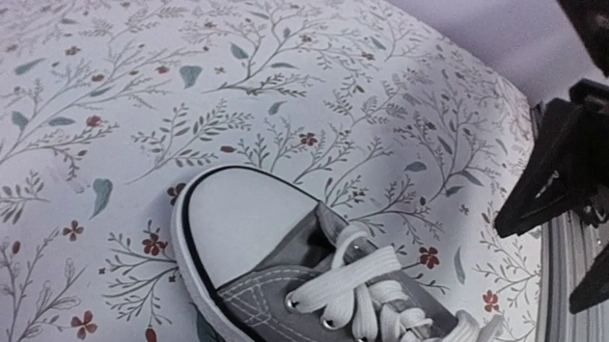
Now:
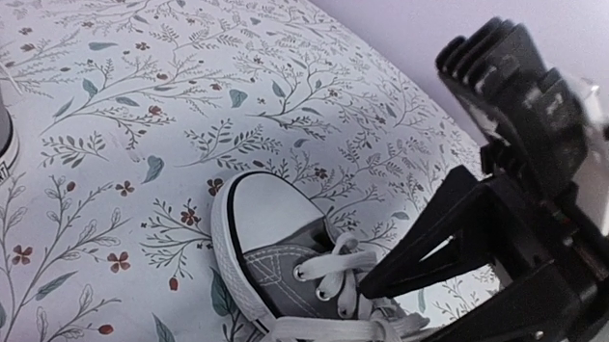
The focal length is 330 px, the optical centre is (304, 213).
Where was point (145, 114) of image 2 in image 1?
[83, 129]
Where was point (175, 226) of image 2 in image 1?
[138, 262]
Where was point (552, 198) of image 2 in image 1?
out of view
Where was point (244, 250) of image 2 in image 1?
[217, 286]
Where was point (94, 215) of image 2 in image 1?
[46, 275]
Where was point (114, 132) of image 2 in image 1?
[51, 164]
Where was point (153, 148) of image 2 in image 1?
[98, 169]
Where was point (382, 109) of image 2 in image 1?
[368, 43]
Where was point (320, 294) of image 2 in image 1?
[328, 323]
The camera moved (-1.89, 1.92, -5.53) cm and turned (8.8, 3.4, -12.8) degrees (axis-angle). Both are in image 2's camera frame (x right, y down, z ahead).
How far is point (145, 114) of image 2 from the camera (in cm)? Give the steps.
Match in image 1: (83, 129)
Lens distortion: too large to triangulate
Depth by eye ≈ 24.4 cm
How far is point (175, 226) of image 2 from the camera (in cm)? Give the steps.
Match in image 1: (138, 262)
Lens distortion: too large to triangulate
Depth by eye ≈ 20.3 cm
